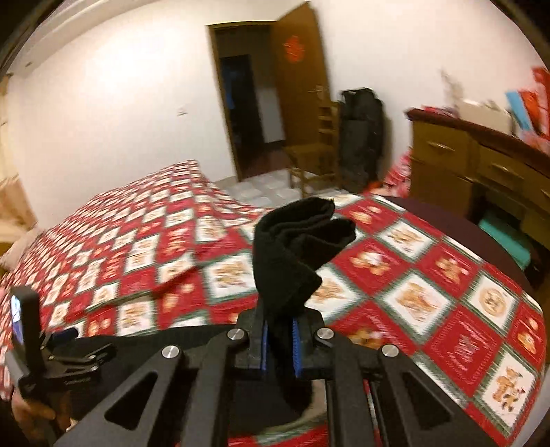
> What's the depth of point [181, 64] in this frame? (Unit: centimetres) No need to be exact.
Point [181, 64] sits about 172 centimetres away.
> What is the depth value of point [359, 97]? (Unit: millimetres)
Roughly 1395 millimetres.
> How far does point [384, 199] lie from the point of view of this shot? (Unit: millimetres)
Roughly 442 millimetres.
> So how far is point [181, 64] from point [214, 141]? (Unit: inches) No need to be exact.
approx 42 inches
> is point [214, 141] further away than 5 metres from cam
No
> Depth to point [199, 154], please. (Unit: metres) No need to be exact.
2.25 metres, roughly.
